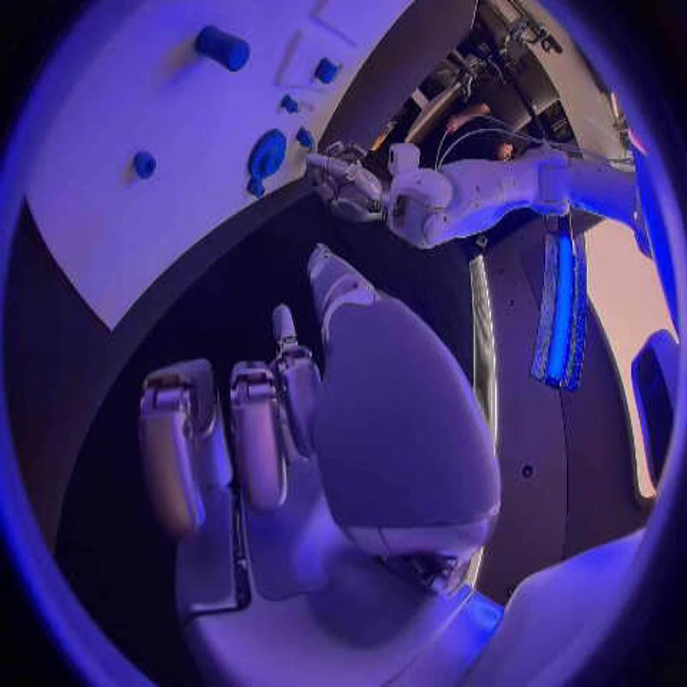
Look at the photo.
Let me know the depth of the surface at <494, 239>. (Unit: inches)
86.4
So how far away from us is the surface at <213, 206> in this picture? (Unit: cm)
18.9
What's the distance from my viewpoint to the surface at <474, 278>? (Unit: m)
2.241
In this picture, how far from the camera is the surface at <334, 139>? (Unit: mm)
340
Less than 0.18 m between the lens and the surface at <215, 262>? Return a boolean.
False
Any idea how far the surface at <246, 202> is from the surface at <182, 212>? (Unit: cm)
12.3
